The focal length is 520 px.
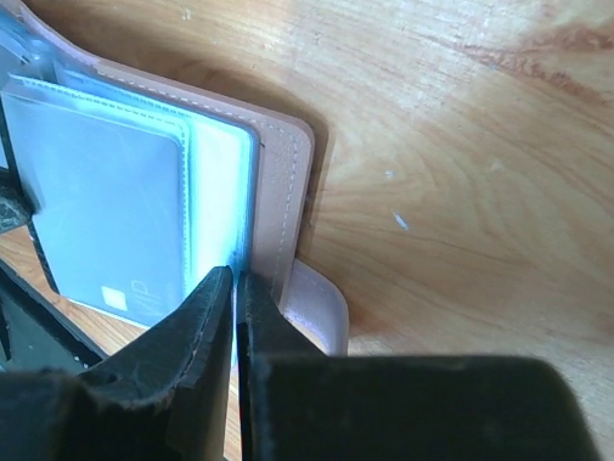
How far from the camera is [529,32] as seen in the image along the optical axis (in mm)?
84

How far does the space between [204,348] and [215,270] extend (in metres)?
0.052

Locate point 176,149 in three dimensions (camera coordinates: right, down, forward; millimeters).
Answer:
(-33, -20, 128)

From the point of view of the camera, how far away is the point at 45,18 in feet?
0.514

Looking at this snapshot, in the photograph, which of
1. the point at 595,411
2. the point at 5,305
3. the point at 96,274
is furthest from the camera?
the point at 5,305

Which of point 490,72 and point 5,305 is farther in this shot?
point 5,305

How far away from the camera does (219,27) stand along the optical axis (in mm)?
119

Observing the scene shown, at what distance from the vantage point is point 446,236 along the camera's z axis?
0.111 m

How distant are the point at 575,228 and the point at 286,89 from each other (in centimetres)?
6.4

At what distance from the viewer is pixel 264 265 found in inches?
5.57

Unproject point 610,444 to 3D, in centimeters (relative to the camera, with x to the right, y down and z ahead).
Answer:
(6.1, 4.3, 11.2)

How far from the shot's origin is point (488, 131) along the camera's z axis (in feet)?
0.314

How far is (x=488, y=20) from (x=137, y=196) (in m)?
0.098

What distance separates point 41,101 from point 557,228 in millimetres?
126

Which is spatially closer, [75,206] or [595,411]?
[595,411]

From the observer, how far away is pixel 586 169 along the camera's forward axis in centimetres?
9.0

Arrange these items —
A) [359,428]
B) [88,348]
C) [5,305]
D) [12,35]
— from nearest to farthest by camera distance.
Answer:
[359,428] → [12,35] → [88,348] → [5,305]

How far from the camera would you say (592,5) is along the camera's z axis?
3.08 inches

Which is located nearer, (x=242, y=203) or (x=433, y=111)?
(x=433, y=111)

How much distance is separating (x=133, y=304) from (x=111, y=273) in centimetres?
1.5

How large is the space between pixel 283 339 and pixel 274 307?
21 mm

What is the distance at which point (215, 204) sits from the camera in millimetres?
135

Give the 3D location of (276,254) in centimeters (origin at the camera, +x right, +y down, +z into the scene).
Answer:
(-0.8, 0.6, 13.7)
